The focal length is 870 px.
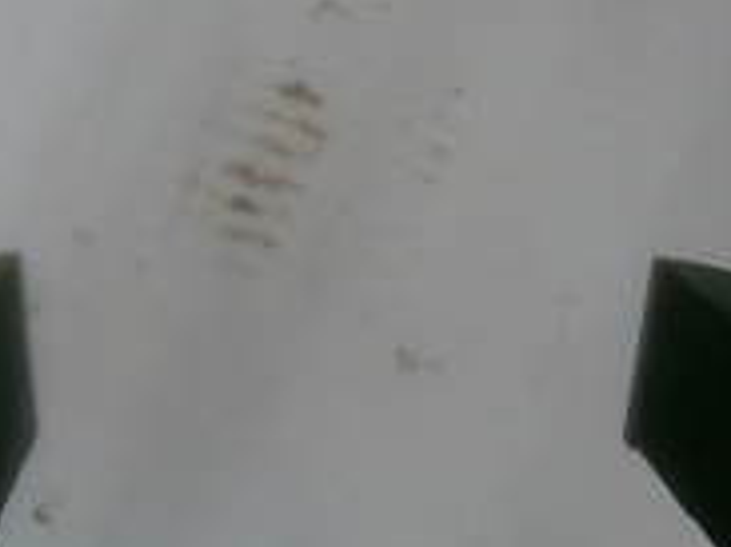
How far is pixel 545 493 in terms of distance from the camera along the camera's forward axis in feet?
1.012

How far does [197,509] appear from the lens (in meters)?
0.303

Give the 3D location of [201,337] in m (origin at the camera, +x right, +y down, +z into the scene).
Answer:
(-0.059, 0.023, 0.306)

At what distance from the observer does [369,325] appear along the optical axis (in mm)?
309

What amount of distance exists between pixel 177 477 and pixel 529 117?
7.02 inches

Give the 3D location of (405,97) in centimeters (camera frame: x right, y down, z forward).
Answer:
(1.3, -6.3, 31.4)

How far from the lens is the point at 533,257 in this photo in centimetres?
31.3

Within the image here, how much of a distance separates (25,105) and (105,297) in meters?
0.078

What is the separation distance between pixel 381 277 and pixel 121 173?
0.333 feet

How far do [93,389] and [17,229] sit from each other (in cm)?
6.6

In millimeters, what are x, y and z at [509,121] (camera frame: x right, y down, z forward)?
(49, -53, 315)

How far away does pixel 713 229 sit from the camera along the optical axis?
316 mm

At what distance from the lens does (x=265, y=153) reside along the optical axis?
0.311 m

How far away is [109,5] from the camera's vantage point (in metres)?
0.312

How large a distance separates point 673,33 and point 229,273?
176 millimetres

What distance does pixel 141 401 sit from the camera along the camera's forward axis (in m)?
0.305

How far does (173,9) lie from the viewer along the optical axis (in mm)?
313

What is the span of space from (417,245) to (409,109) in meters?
0.049
